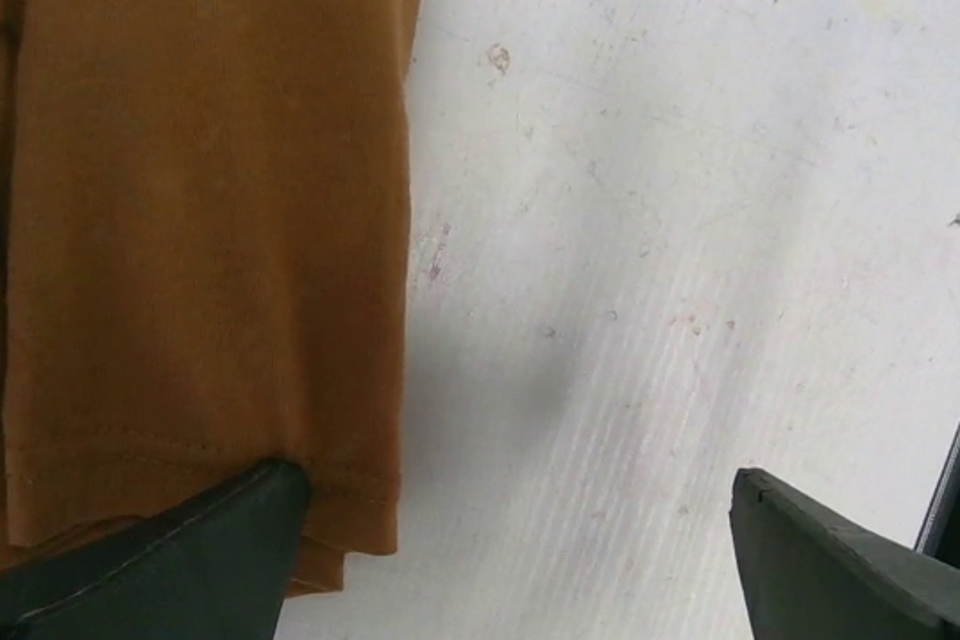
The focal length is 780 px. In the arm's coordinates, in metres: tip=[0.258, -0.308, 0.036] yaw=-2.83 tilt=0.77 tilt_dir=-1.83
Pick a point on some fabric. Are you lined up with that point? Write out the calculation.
Fabric: pixel (97, 165)
Going straight down, the gripper lands at: (457, 440)
Offset right in the image ≈ -0.063 m
Offset up in the image ≈ 0.058 m
Image right, in the arm's axes = (cos(yaw), sin(yaw)) = (cos(-2.83), sin(-2.83)) = (-0.952, -0.307)
Image up, in the arm's axes = (-sin(yaw), cos(yaw)) = (0.307, -0.952)
Move = offset right * image right + offset up * image up = -0.063 * (-0.952, -0.307) + 0.058 * (0.307, -0.952) = (0.078, -0.036) m
New position = tip + move = (0.258, -0.308) + (0.078, -0.036) = (0.336, -0.344) m
Length of the move = sqrt(0.078^2 + (-0.036)^2) = 0.086 m
Lined up (within 0.02 m)? 0.086 >= 0.02, so no
